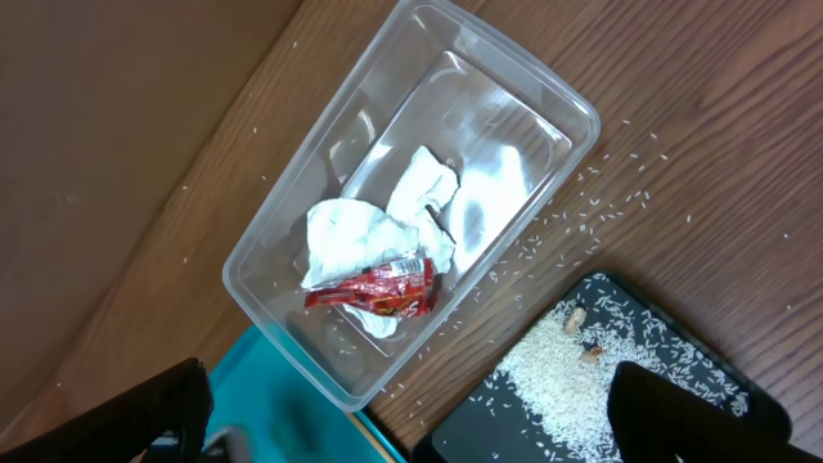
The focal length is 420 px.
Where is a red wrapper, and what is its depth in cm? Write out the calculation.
Pixel: (390, 291)
Edges: (327, 287), (431, 287)
Size in the image = 431 - 327 = 104 px
Actual size ≈ 10.5 cm
Depth = focal length × actual size / size in the image = 420 × 10.5 / 104 = 42.4 cm
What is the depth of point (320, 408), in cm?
48.0
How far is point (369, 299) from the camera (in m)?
0.42
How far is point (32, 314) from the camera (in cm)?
52.0
